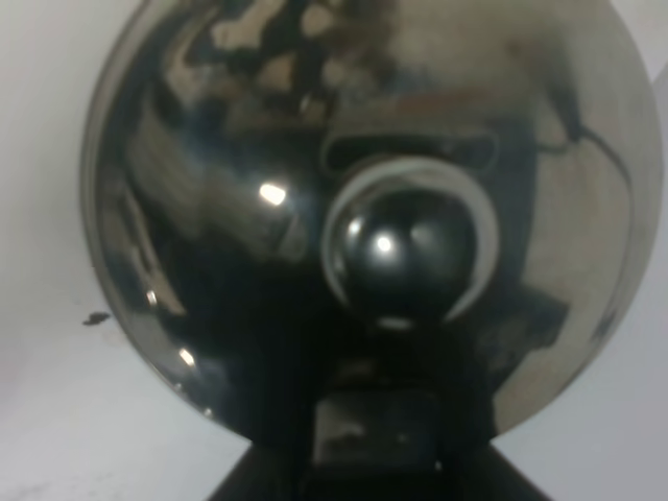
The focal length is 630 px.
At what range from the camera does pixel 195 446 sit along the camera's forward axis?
0.364 metres

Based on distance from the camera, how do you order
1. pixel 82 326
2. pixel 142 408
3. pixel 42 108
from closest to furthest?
1. pixel 42 108
2. pixel 82 326
3. pixel 142 408

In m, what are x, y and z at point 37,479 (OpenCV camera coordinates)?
(-0.141, 0.108, 0.303)

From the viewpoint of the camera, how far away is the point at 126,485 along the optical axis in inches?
13.98

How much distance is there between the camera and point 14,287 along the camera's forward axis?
212 millimetres

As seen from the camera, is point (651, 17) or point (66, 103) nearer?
point (66, 103)

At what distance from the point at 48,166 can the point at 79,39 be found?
0.134 feet

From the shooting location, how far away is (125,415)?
304 millimetres

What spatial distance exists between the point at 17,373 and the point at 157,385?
0.069 meters

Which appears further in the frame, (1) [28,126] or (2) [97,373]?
(2) [97,373]

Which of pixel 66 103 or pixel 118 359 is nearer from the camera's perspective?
pixel 66 103

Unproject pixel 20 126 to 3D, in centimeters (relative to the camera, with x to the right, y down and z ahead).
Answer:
(-8.6, -3.4, 17.4)

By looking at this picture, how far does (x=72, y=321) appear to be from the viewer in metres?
0.238

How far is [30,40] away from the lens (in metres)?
0.159

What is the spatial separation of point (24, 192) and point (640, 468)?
0.479m

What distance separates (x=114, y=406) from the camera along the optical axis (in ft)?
0.961

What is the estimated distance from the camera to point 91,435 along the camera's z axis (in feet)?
0.985

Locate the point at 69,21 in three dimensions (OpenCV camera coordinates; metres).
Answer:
(-0.067, -0.058, 0.161)

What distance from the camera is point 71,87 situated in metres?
0.174

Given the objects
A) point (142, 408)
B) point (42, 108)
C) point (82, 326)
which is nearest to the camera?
point (42, 108)

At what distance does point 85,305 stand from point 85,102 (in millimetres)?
86

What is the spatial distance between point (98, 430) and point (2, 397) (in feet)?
0.204
